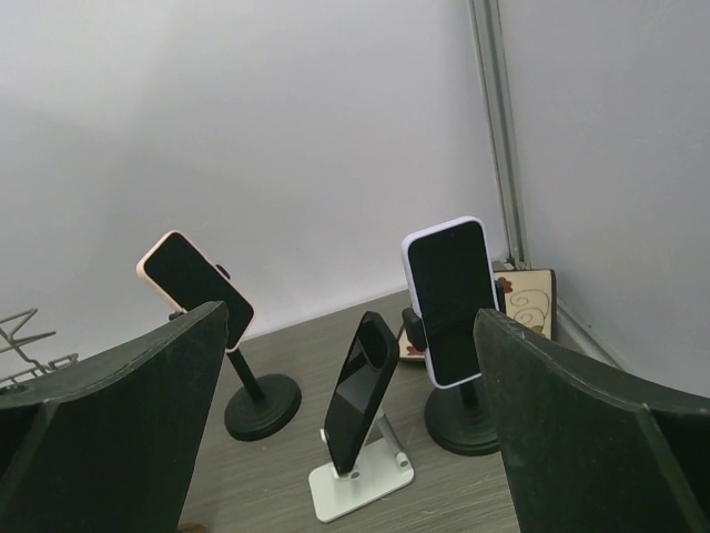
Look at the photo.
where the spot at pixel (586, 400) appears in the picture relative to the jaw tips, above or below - Below.
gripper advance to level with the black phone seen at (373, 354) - 11.1 centimeters.
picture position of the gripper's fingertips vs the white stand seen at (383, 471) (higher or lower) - Higher.
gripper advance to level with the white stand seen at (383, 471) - 4.7 centimeters.
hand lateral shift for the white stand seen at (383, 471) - 3.1 centimeters right.
